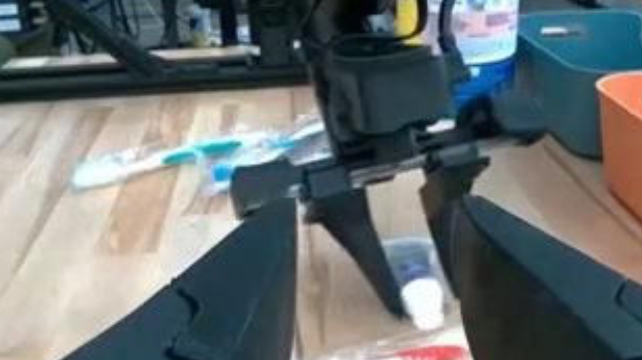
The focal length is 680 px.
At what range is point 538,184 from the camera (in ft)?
1.698

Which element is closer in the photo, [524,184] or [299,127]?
[524,184]

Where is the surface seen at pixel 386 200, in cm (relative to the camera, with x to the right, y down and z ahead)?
(4.9, 1.4, 50.6)

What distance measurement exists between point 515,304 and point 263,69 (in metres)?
0.701

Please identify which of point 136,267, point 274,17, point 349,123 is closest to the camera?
point 349,123

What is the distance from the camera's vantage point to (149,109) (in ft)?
2.341

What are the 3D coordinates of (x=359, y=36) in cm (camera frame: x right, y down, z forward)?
(2.1, -7.7, 35.7)

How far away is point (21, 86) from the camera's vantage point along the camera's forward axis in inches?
29.59

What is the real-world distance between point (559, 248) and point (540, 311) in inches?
0.48

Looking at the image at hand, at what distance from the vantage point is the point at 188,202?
1.693 ft

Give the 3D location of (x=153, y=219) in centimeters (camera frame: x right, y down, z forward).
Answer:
(-12.1, 2.8, 49.5)

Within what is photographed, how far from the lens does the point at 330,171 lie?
0.365 metres

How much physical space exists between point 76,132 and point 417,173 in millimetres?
343

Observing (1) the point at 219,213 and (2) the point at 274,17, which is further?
(2) the point at 274,17

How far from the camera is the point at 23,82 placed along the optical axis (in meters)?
0.756

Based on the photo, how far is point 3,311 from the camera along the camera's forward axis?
40.5 cm

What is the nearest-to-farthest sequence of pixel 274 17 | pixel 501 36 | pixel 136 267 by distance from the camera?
pixel 136 267 → pixel 501 36 → pixel 274 17

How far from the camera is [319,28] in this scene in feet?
1.206

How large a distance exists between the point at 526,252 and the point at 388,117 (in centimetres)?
25.2

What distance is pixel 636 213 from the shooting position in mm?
455

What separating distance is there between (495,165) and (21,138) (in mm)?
443

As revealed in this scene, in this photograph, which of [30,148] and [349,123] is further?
[30,148]

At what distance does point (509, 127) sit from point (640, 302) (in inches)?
12.61
